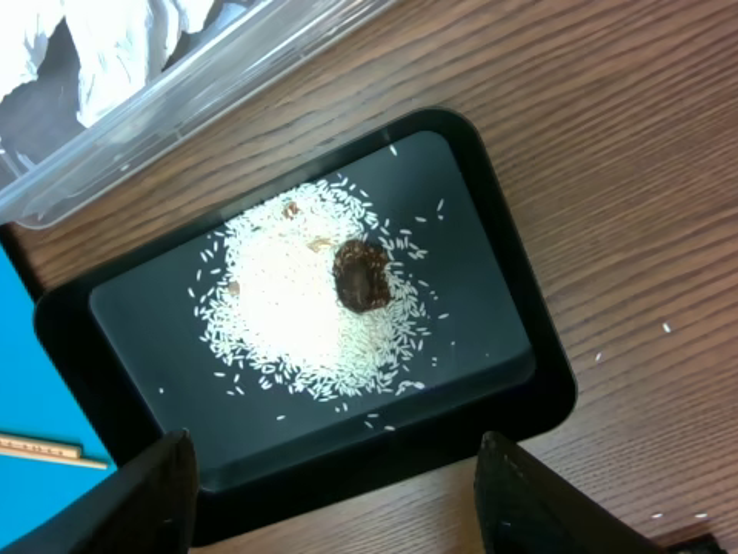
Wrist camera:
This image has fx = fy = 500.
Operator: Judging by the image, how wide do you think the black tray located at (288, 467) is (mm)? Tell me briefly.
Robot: The black tray located at (288, 467) is roughly 196 mm across.
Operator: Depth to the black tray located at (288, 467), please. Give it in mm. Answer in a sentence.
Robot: From the viewpoint of this photo, the black tray located at (288, 467) is 342 mm away.
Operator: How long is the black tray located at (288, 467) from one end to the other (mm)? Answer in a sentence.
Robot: Based on the photo, the length of the black tray located at (288, 467) is estimated at 281 mm.
